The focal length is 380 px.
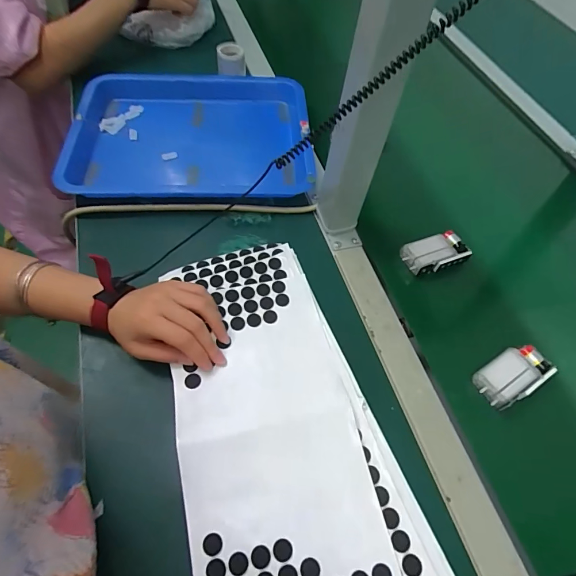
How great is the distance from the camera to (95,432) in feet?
1.170

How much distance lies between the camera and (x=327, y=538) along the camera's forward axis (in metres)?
0.295

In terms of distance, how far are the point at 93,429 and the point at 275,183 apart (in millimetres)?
342

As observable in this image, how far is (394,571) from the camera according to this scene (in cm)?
29.0

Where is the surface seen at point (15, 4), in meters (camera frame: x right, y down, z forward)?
(-0.384, -0.401, 0.542)

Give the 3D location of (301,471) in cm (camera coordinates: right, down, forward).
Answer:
(1.1, 15.1, 31.6)

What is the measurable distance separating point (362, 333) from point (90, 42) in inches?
29.45

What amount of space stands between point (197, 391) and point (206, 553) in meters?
0.125

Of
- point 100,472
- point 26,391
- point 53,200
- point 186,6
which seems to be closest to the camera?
point 26,391

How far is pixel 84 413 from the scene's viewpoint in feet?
1.191

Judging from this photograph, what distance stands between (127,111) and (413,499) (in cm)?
63.4

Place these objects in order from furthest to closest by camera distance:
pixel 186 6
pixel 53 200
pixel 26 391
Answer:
pixel 53 200 → pixel 186 6 → pixel 26 391

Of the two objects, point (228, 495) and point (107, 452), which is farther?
point (107, 452)

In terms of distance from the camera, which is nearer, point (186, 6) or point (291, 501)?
point (291, 501)

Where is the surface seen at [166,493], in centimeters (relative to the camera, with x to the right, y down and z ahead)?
(-10.7, 18.1, 33.8)

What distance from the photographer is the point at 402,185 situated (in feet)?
2.601

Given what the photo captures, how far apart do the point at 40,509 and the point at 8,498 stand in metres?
0.040

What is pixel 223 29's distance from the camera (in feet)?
2.568

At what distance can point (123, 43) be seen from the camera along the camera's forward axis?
0.723m

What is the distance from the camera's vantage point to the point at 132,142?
22.20 inches

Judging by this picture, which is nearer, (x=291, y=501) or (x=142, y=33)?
(x=291, y=501)

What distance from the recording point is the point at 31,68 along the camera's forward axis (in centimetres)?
60.3

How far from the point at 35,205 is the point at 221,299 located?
2.357ft
